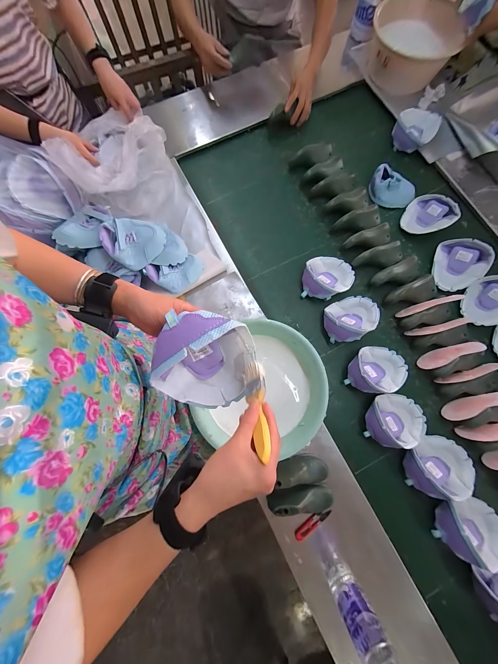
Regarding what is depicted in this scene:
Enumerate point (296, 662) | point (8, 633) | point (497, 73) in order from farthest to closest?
point (296, 662)
point (497, 73)
point (8, 633)

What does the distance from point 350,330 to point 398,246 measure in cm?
32.9

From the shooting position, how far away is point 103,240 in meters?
0.58

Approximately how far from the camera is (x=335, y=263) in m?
0.74

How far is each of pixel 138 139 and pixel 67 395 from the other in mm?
804

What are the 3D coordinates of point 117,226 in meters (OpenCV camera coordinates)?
(-0.336, -0.270, 0.608)

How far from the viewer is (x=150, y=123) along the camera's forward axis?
2.328ft

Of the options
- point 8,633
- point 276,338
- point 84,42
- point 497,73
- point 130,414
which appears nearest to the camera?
point 8,633

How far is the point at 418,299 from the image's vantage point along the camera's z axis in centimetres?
70.1

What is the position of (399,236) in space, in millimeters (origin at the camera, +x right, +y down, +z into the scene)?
(484, -310, 769)

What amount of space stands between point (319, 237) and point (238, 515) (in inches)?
50.19

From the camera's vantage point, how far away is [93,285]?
1.087 ft

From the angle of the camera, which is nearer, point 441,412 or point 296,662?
point 441,412

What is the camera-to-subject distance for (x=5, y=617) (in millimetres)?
138

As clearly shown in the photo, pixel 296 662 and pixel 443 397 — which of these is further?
pixel 296 662

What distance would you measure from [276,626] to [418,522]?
1015 millimetres

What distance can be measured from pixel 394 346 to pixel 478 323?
24.1cm

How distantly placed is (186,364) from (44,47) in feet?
3.09

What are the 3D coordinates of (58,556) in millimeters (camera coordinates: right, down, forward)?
(-134, 159, 168)

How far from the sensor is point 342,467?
0.62 m

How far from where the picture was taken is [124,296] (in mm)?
348

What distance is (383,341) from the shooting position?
700 mm

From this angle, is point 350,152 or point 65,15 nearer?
point 65,15
